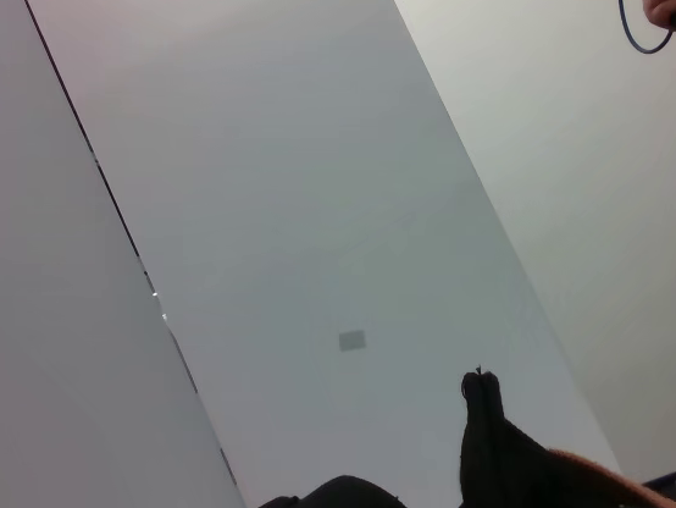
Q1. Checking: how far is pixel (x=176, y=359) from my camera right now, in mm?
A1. Its depth is about 897 millimetres.

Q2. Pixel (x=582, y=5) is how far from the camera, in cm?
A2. Somewhere near 116.7 centimetres.

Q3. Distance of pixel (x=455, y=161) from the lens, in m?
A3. It's about 0.842 metres away.

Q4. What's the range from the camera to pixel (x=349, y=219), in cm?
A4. 86.3 centimetres.

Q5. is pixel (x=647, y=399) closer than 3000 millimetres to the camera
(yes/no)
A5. yes

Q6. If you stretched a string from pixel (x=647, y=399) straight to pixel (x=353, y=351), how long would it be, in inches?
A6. Estimated: 22.8 inches.

